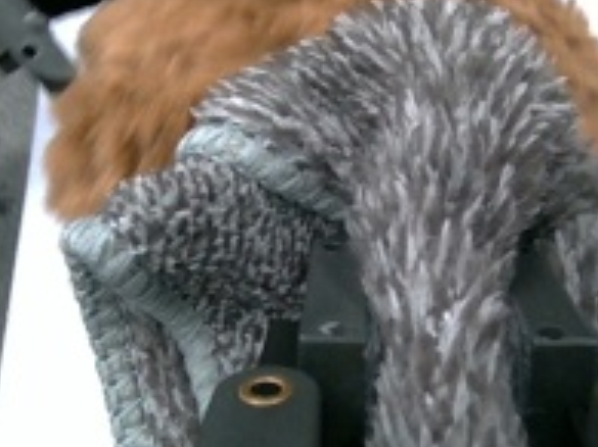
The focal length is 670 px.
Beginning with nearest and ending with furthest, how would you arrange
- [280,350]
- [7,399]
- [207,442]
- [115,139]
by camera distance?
1. [207,442]
2. [280,350]
3. [115,139]
4. [7,399]

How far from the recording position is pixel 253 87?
10.9 cm

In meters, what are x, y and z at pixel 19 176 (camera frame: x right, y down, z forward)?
(-0.546, -0.093, 1.360)

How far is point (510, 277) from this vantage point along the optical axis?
0.083 metres

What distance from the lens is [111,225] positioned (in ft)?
0.321

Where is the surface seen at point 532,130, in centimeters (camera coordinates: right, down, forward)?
(3.3, -1.3, 9.1)

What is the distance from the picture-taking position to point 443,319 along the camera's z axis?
3.01 inches

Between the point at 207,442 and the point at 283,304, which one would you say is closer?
the point at 207,442

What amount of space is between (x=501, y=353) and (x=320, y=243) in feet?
0.105

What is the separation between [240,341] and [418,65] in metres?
0.049

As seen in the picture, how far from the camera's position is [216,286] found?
99mm

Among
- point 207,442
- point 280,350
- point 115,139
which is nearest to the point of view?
point 207,442

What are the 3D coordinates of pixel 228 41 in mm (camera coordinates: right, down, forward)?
(-16, -43, 161)

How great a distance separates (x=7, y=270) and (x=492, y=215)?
1241mm

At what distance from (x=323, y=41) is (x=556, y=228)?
48mm

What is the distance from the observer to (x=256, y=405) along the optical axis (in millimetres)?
67

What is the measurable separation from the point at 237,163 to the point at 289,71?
20 millimetres

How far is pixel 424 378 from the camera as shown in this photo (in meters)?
0.073

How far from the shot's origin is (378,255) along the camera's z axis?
85 millimetres

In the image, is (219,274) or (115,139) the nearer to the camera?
(219,274)

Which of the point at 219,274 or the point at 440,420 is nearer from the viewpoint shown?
the point at 440,420

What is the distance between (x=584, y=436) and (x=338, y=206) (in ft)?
0.151

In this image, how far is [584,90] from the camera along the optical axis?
15.6cm
